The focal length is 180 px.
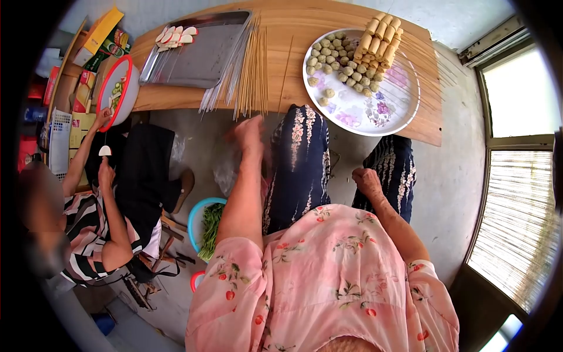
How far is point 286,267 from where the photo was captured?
0.779 feet

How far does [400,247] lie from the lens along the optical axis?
0.298 meters

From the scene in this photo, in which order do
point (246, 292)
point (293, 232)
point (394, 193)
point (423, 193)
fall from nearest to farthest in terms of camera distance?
point (246, 292) → point (293, 232) → point (394, 193) → point (423, 193)

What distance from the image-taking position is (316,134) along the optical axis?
0.352 m

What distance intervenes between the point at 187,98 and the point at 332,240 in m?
0.608

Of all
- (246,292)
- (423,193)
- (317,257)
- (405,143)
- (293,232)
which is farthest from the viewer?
(423,193)

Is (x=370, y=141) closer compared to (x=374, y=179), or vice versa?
(x=374, y=179)

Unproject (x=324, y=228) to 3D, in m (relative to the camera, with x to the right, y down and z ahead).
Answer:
(0.060, 0.105, 0.327)

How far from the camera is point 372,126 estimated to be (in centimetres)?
45.2

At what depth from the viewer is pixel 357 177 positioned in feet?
1.651

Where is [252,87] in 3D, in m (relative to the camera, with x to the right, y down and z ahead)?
(-0.116, -0.247, 0.475)

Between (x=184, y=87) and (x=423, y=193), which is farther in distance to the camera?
(x=423, y=193)

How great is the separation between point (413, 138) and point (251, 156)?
46.9cm

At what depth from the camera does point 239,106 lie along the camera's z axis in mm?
483

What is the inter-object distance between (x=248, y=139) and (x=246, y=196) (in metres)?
0.128

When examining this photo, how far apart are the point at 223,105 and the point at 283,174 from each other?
1.013ft

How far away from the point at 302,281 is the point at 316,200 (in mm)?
200

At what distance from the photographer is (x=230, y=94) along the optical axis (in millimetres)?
486

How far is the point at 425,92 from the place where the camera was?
1.326ft

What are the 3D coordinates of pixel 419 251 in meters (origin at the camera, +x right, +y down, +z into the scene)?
(0.259, 0.160, 0.275)

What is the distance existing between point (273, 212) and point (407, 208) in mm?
369

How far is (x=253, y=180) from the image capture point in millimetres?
366
